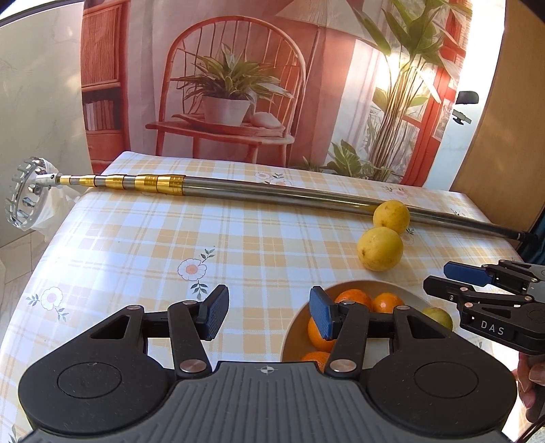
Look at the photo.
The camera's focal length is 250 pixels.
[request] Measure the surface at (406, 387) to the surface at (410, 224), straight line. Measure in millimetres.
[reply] 409
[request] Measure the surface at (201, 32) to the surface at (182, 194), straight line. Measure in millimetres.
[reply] 493
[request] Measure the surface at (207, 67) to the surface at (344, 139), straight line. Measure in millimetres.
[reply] 448
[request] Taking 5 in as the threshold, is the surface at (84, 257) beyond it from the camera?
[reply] yes
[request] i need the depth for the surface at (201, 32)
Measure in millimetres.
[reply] 504
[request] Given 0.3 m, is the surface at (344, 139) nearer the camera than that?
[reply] no
